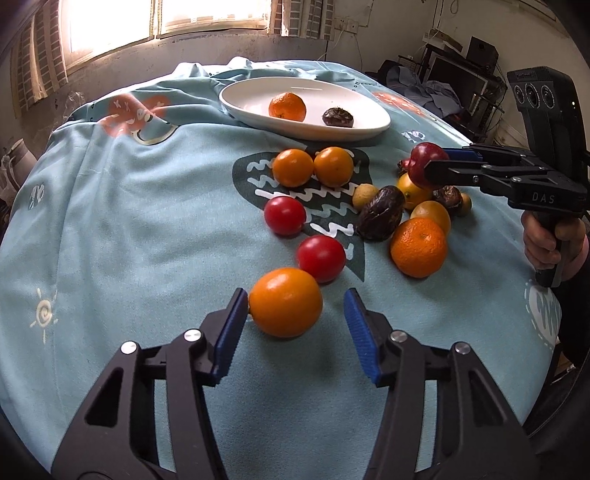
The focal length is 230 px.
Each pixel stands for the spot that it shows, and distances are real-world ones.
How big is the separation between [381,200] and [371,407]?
133 millimetres

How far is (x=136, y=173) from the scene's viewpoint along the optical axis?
0.183 metres

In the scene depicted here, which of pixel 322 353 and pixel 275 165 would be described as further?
pixel 275 165

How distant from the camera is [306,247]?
0.136 meters

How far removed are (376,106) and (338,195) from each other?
23.3cm

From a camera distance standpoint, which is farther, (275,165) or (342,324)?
(275,165)

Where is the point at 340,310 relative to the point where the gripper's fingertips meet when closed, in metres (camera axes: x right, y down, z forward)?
(0.028, 0.013, 0.004)

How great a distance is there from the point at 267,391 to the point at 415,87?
134.8cm

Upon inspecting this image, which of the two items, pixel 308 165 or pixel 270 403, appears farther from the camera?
pixel 308 165

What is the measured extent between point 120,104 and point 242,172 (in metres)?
0.276

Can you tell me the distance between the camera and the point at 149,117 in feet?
0.777

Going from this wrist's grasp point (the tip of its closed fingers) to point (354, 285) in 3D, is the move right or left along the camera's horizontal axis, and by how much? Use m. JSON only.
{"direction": "right", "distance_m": 0.040}

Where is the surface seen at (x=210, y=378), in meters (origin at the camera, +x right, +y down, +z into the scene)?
(-0.028, 0.048, 0.061)

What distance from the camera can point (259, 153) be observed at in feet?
0.736

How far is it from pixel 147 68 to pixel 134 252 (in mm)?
1086

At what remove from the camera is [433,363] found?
0.203ft

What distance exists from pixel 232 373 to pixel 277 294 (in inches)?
2.09

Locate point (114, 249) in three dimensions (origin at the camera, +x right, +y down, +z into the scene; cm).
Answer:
(-13.8, 1.2, 13.3)

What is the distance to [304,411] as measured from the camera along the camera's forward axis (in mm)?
93

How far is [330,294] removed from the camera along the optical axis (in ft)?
0.463

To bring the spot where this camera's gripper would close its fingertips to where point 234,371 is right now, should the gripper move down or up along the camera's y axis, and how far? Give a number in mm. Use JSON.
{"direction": "down", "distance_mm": 39}

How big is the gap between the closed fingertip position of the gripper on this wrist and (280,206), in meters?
0.060

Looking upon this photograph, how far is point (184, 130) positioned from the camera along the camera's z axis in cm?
24.6

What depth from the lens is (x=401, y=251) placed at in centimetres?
14.4

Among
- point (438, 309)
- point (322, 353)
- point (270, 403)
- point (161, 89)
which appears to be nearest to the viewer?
point (270, 403)

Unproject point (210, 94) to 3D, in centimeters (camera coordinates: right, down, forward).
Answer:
(-15.0, -24.8, 32.6)

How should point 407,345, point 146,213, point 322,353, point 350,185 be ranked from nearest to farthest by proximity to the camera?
point 407,345
point 322,353
point 146,213
point 350,185
